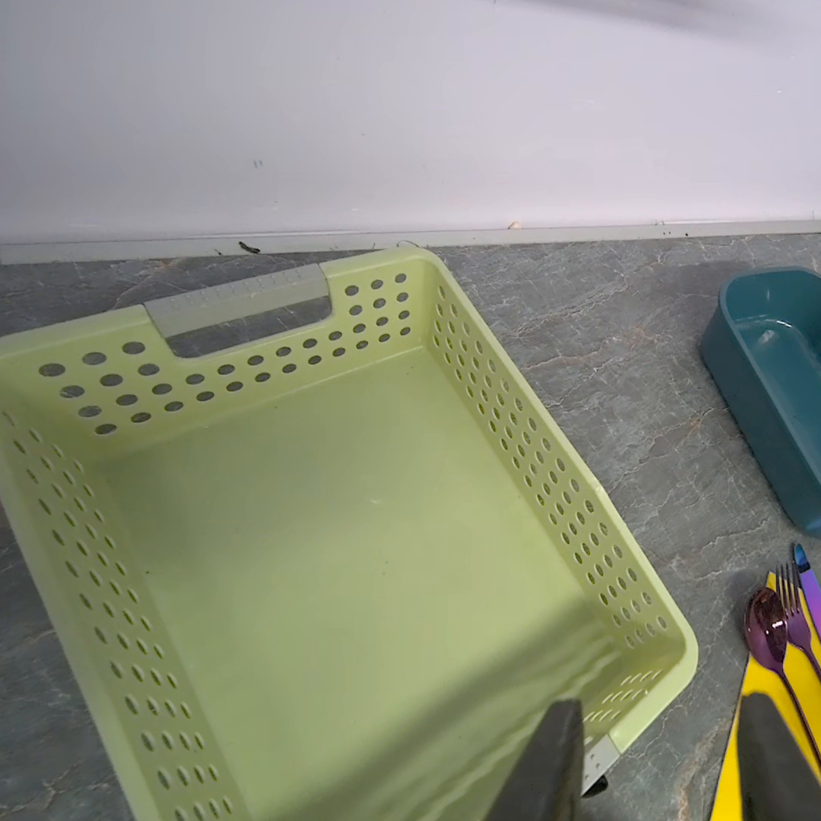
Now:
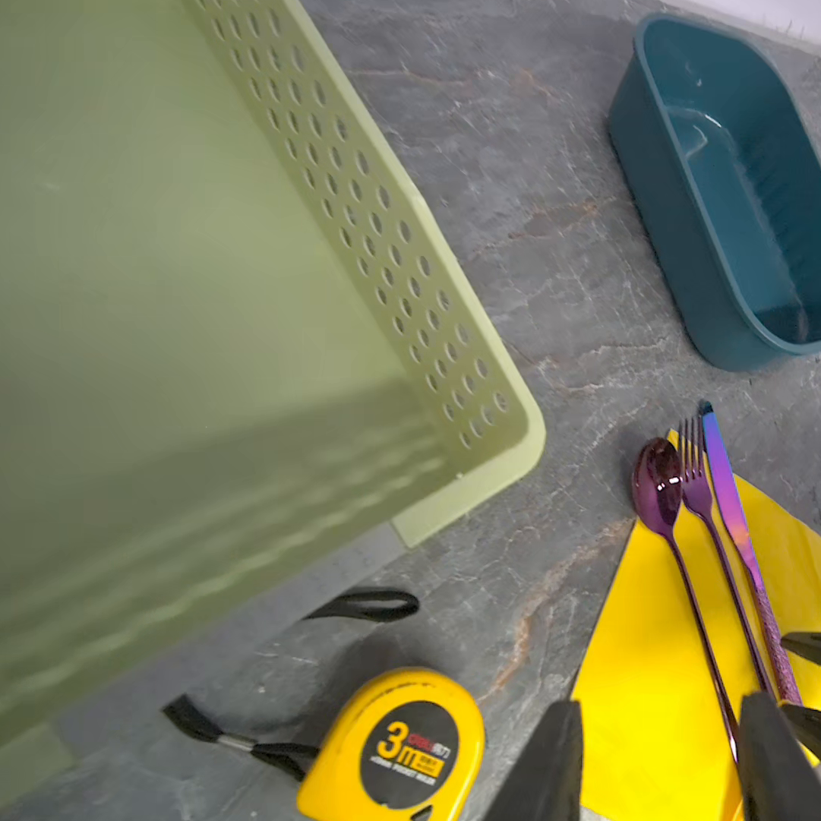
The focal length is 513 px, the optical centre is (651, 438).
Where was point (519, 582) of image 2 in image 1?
[676, 755]
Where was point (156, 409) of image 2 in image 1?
[435, 645]
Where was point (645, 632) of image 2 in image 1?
hidden
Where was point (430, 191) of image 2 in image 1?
[583, 441]
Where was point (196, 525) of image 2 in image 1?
[463, 729]
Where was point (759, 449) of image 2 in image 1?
out of view
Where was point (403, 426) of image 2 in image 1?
[583, 633]
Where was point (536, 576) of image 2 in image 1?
[689, 749]
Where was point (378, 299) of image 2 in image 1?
[562, 540]
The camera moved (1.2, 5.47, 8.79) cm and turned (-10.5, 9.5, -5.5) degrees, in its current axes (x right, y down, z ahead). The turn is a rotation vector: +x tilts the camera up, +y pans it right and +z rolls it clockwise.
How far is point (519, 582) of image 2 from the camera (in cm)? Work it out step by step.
Same point in image 1: (676, 755)
Lens distortion: small, but non-square pixels can throw off triangulation
Estimated depth ≈ 26.3 cm
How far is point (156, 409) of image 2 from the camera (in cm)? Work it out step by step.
Same point in image 1: (435, 645)
Lens distortion: small, but non-square pixels can throw off triangulation
Estimated depth ≈ 20.2 cm
